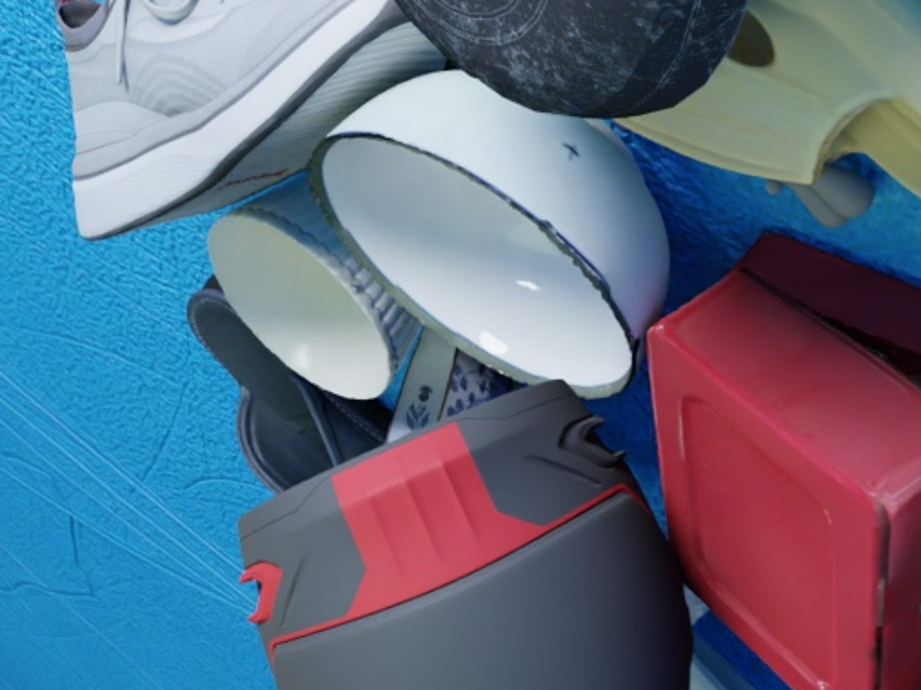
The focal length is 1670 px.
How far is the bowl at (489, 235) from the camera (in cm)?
66.5
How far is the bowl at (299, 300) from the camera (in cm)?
81.6
